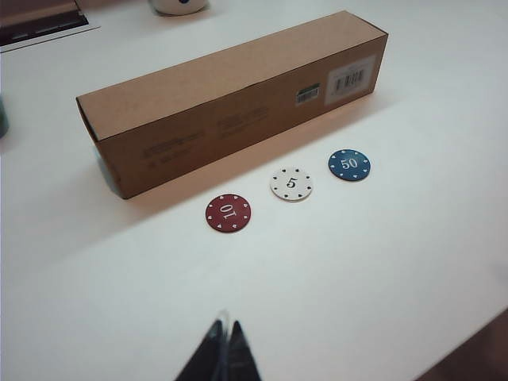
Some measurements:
How wide does the hand have to open to take the white chip at (290, 184)? Give it in m. -> approx. 0.037 metres
Determine the physical width of the box. Give it in m. -> approx. 0.090 metres
How far should the jaws open to grab the blue chip at (349, 166)? Give it in m. -> approx. 0.039 metres
Edge to edge, how wide is the red chip at (227, 213)? Give it in m. -> approx. 0.038 metres
camera to the red chip at (227, 213) distance pls
Give it in m. -> approx. 0.300 metres
